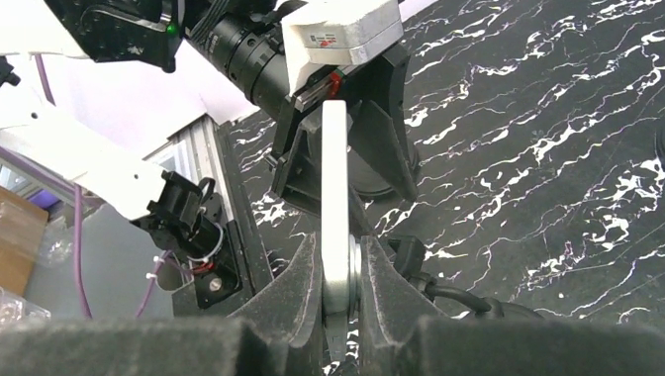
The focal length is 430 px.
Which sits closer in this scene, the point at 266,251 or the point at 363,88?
the point at 363,88

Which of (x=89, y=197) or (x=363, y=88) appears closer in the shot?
(x=363, y=88)

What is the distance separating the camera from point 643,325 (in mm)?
382

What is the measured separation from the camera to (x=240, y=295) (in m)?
0.599

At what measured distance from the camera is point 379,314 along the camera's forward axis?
3.17 inches

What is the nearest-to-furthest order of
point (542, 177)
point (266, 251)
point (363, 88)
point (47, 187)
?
point (363, 88) < point (542, 177) < point (266, 251) < point (47, 187)

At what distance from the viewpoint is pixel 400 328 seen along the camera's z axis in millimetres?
73

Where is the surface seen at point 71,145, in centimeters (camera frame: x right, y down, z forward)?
(-28.6, -4.6, 47.8)

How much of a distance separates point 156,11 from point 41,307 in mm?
662

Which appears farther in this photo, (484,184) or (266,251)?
(266,251)

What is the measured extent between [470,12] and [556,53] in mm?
189

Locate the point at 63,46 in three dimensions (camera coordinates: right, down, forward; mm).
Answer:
(-197, -104, 318)

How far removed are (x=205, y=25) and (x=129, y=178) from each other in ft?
0.983

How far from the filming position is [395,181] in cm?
34.0

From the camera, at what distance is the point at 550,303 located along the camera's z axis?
42.6 cm

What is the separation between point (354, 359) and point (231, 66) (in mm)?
343

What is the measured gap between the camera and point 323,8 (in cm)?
21.6

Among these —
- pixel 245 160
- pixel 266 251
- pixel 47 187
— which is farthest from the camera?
pixel 47 187

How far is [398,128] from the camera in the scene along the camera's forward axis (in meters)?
0.316

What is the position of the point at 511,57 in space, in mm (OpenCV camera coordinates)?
(271, -197, 635)

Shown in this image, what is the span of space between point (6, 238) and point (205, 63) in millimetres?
454

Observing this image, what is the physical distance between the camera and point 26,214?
0.776 meters

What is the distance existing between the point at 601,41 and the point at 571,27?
0.054 m
